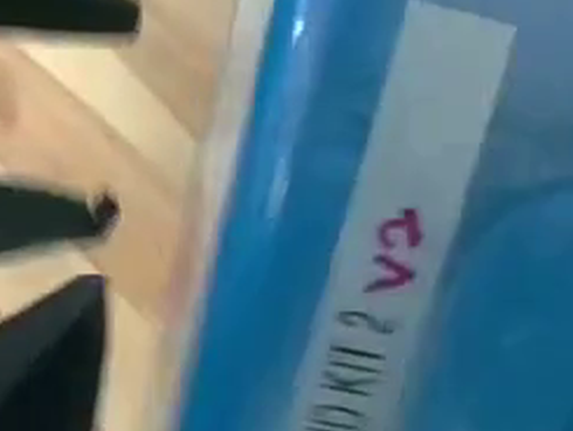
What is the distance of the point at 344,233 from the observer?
0.230 ft

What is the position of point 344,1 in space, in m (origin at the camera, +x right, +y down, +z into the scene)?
(0.005, -0.018, 0.064)

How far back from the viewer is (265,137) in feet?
0.223

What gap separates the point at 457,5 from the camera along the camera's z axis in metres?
0.065

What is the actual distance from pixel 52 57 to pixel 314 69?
0.210m

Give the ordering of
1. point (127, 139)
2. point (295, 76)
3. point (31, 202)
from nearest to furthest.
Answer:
1. point (295, 76)
2. point (31, 202)
3. point (127, 139)

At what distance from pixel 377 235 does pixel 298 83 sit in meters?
0.016

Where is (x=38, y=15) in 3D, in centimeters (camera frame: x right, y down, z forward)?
(-5.2, -4.2, 15.5)

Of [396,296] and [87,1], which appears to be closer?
[396,296]

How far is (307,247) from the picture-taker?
0.231ft

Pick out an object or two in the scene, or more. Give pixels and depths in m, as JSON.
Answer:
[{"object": "packet", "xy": [489, 190], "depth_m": 0.069}]

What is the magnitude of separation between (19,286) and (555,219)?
9.25 inches

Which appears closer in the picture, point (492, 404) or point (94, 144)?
point (492, 404)

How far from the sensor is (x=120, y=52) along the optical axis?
238mm

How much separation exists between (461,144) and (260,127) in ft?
0.059

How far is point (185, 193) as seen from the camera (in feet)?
0.752

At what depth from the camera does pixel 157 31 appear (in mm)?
230

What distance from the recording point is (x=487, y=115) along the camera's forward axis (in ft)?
0.222
